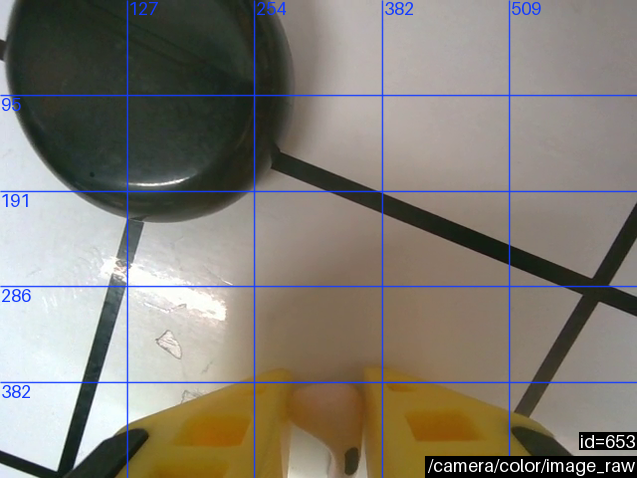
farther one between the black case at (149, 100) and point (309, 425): Point (309, 425)
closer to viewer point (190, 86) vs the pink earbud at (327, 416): Point (190, 86)
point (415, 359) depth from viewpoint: 9.1 cm
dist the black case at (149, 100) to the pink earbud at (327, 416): 7.4 cm
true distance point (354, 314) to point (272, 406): 2.8 cm
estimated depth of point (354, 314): 8.9 cm
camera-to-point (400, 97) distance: 7.8 cm
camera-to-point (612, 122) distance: 7.7 cm
